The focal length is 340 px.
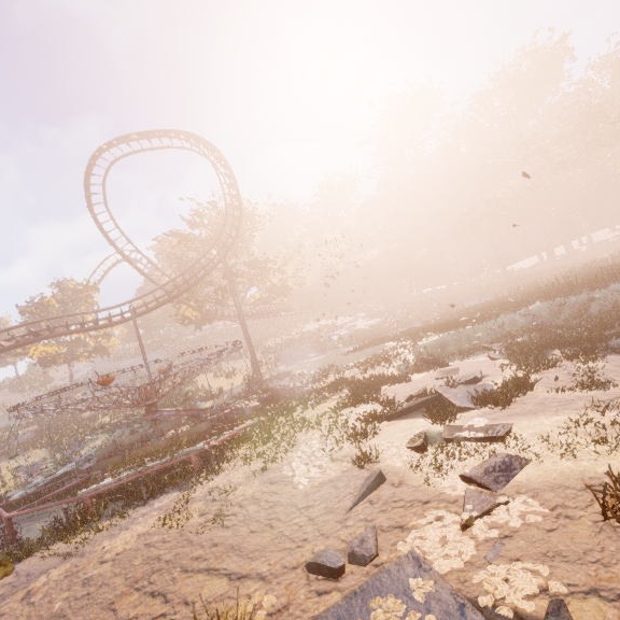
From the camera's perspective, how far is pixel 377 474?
7380 millimetres

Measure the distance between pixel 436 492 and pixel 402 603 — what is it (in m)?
2.63

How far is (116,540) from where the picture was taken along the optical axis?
25.2 feet

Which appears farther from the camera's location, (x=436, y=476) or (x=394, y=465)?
(x=394, y=465)

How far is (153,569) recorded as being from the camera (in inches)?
242

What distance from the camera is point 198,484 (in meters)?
9.85

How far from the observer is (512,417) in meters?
8.55

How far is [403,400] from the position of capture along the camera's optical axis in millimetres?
13258

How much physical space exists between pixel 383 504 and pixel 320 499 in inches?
62.4

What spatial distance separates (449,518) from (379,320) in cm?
4886

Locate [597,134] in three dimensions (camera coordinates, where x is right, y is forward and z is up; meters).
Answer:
(41.44, 50.73, 25.32)

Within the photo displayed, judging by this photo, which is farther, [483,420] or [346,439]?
[346,439]

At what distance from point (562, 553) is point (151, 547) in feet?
23.1

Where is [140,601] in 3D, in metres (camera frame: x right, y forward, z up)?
(-2.81, 5.62, -4.83)

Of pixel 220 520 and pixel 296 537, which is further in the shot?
pixel 220 520

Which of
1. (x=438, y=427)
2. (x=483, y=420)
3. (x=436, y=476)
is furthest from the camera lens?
(x=438, y=427)

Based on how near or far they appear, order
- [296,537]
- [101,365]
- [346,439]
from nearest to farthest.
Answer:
1. [296,537]
2. [346,439]
3. [101,365]

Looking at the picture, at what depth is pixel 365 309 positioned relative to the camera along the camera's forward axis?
6683cm

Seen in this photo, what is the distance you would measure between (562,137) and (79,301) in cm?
7262

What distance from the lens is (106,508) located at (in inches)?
386

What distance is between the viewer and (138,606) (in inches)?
218

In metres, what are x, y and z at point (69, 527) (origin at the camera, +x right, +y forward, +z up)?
(-6.55, 9.19, -5.94)

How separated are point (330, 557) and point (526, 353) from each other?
37.9ft
